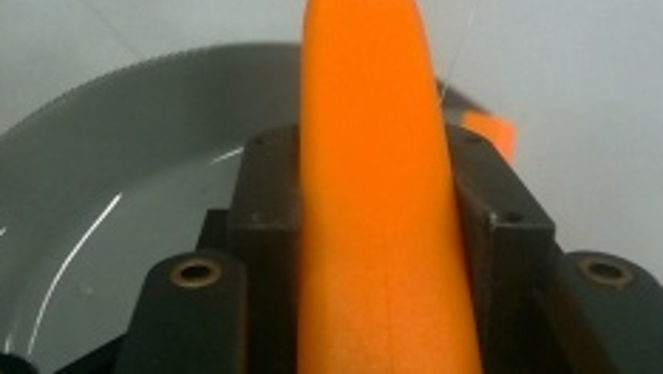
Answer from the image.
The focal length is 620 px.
**Work out how far the spot at (545, 230) is from the orange spatula located at (375, 171). Measure in millimeters. Tell me briefly.**
Around 24 millimetres.

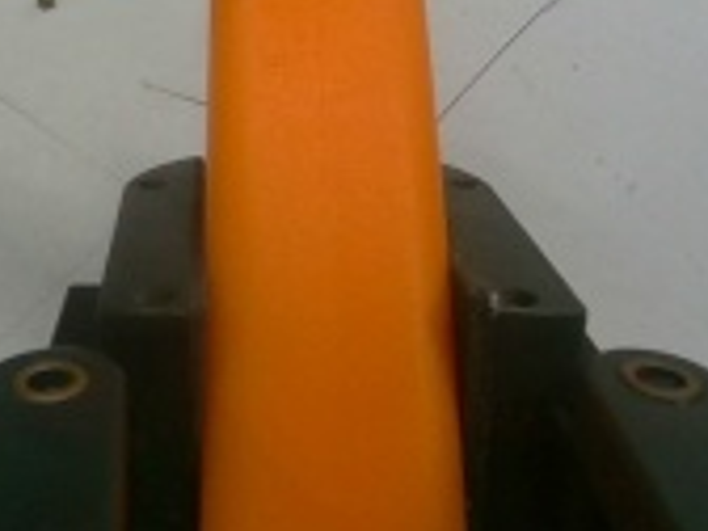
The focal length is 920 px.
**Work out how far the brush located at (322, 292) is from the spot at (381, 170). Measure in millimeters. Tell me briefly.**
Around 13 millimetres.

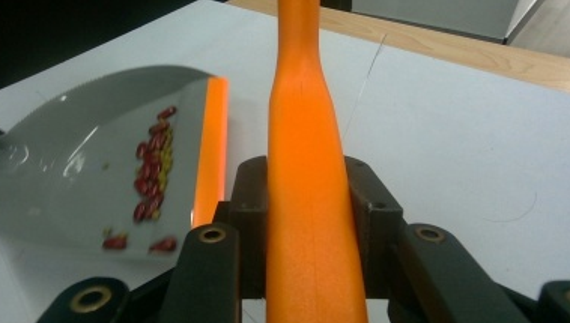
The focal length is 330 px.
**Work out how far the handle located at (309, 188) is from the spot at (569, 140). Measure in millimeters. Tell me briefly.**
Around 254 millimetres.

